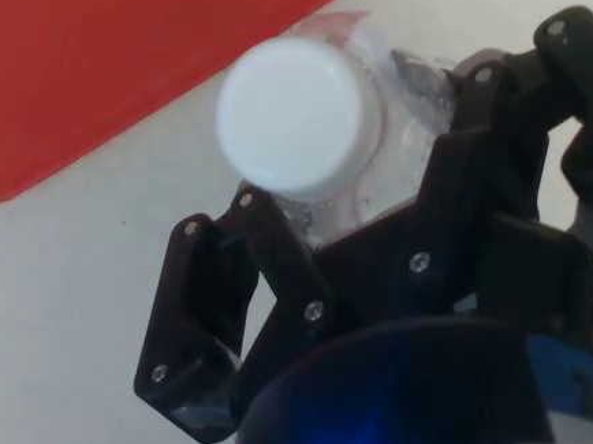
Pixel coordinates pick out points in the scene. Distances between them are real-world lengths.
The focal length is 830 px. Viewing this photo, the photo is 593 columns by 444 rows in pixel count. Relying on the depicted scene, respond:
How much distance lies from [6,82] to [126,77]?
0.077 meters

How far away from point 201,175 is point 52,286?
15.7 centimetres

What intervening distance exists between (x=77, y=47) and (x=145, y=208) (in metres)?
0.133

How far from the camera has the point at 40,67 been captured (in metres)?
0.520

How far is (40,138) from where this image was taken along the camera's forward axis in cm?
55.2

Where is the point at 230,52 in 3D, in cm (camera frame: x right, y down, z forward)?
(-4.2, -10.6, 51.9)

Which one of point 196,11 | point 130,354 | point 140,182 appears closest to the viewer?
point 196,11

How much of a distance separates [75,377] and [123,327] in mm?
75

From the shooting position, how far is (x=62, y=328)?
668 mm

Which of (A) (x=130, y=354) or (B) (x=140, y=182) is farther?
(A) (x=130, y=354)

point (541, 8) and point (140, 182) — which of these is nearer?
point (541, 8)

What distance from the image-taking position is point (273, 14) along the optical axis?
50.7 centimetres

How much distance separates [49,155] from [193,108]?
10.4cm

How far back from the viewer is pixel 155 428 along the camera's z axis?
2.480 feet

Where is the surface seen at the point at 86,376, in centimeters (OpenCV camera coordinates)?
(-17.9, 13.2, 70.5)

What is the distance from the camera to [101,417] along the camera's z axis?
29.18 inches

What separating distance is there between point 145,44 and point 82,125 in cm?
7.4

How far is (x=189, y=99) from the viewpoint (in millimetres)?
545

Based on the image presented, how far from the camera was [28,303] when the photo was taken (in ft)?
2.128

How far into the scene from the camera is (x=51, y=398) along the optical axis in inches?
28.31

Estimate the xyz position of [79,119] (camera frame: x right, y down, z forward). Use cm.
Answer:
(-14.3, -6.8, 54.4)

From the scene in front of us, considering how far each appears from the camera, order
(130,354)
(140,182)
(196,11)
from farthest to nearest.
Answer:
1. (130,354)
2. (140,182)
3. (196,11)
